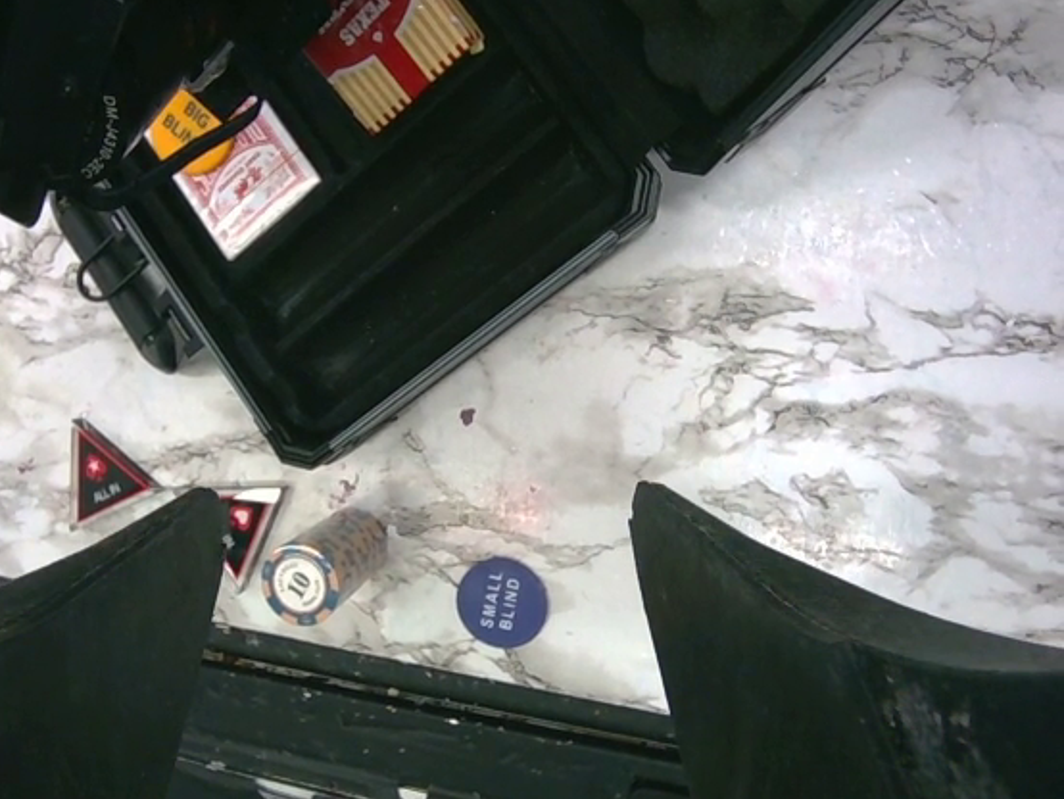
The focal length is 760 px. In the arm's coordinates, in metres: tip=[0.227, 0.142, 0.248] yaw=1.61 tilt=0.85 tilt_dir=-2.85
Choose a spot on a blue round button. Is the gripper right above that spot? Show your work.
Blue round button: at (502, 596)
Where the gripper would land: (578, 415)
Gap right in the image ~ -0.040 m
Gap up in the image ~ -0.095 m
Image right, in the arm's axes = (cos(yaw), sin(yaw)) = (cos(1.61), sin(1.61)) = (-0.039, 0.999)
Image up, in the arm's axes = (-sin(yaw), cos(yaw)) = (-0.999, -0.039)
Move = gap right * image right + gap up * image up = -0.040 * (-0.039, 0.999) + (-0.095) * (-0.999, -0.039) = (0.096, -0.036) m
New position = tip + move = (0.227, 0.142) + (0.096, -0.036) = (0.323, 0.106) m
Length of the move = sqrt(0.096**2 + (-0.036)**2) = 0.103 m
Lined up (within 0.02 m)? 0.103 >= 0.02, so no
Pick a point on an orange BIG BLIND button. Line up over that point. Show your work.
Orange BIG BLIND button: at (187, 120)
Where the gripper would land: (578, 415)
Gap right in the image ~ -0.192 m
Gap up in the image ~ 0.155 m
Image right, in the arm's axes = (cos(yaw), sin(yaw)) = (cos(1.61), sin(1.61)) = (-0.039, 0.999)
Image up, in the arm's axes = (-sin(yaw), cos(yaw)) = (-0.999, -0.039)
Move = gap right * image right + gap up * image up = -0.192 * (-0.039, 0.999) + 0.155 * (-0.999, -0.039) = (-0.147, -0.198) m
New position = tip + move = (0.227, 0.142) + (-0.147, -0.198) = (0.080, -0.056) m
Length of the move = sqrt((-0.147)**2 + (-0.198)**2) = 0.247 m
Already lined up (within 0.02 m)? 0.247 >= 0.02, so no
